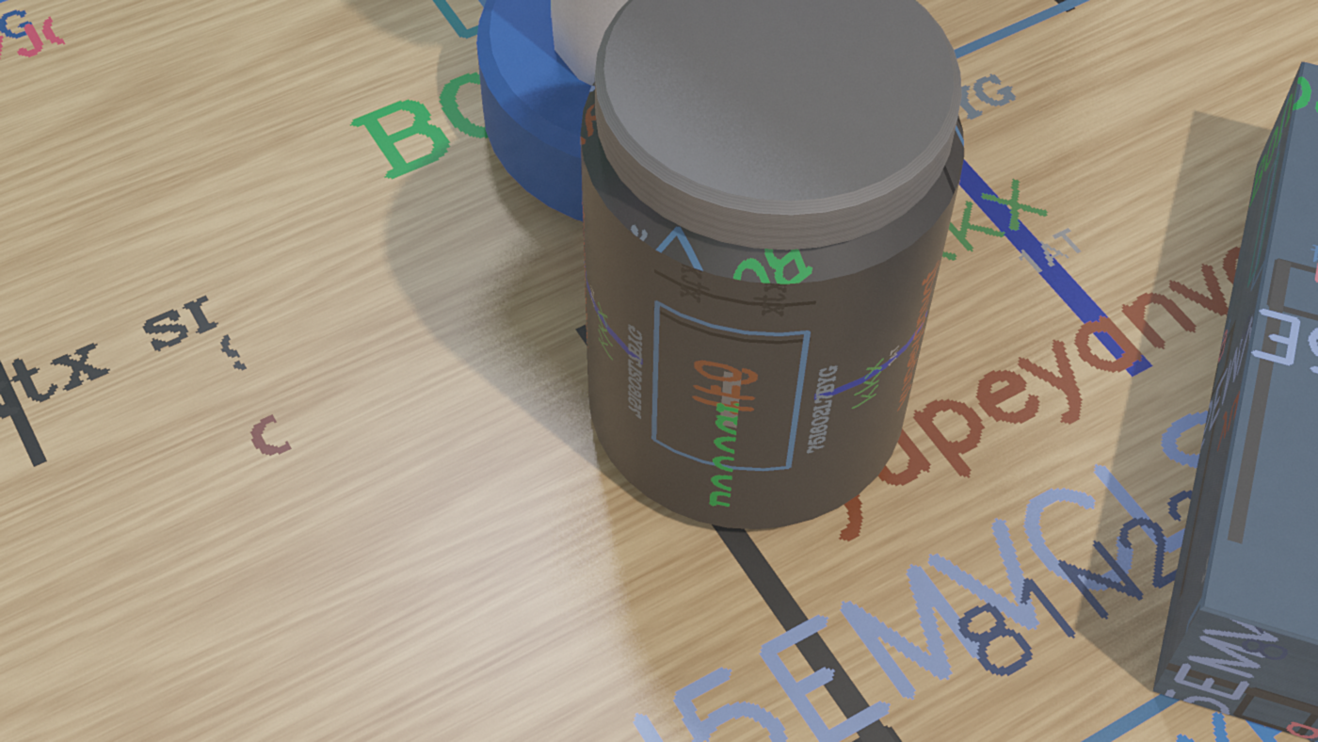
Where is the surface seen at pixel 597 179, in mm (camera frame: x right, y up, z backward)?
(-13, 41, -380)

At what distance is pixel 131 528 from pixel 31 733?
0.06 metres

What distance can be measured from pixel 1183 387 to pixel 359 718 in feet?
0.78

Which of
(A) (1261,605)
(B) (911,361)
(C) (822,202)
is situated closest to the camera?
(C) (822,202)

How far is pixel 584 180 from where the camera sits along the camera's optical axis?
1.280 feet

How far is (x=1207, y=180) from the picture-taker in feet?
1.73

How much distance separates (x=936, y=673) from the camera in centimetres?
43.3

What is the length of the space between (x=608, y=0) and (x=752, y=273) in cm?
13.1

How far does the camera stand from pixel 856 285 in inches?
14.64

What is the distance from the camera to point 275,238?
20.01 inches

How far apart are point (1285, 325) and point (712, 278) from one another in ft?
0.53

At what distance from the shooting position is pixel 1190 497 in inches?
18.23

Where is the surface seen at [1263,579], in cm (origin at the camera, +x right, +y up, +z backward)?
(13.6, -4.7, -39.9)

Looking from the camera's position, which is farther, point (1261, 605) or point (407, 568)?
point (407, 568)

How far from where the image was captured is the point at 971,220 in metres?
0.52

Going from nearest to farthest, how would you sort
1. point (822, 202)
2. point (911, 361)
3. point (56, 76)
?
point (822, 202)
point (911, 361)
point (56, 76)

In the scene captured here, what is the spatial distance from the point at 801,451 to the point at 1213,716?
119 millimetres

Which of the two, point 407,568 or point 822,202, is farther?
point 407,568

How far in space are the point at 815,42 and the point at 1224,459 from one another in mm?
144

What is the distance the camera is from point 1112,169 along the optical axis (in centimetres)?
52.9

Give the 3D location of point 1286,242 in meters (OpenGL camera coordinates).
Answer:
(0.162, 0.033, -0.456)

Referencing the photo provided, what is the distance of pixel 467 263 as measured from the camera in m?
0.50
